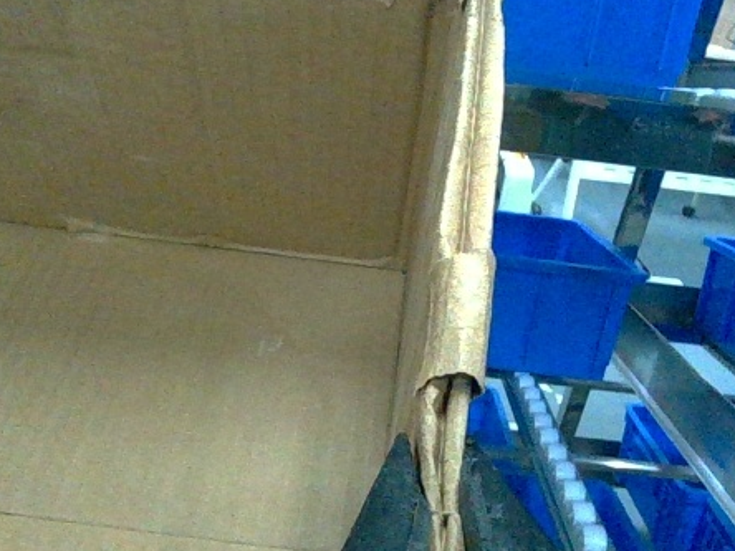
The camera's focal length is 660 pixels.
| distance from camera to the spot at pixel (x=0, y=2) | 24 centimeters |
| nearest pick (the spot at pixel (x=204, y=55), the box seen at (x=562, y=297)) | the spot at pixel (x=204, y=55) |
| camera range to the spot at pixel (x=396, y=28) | 23 centimeters |
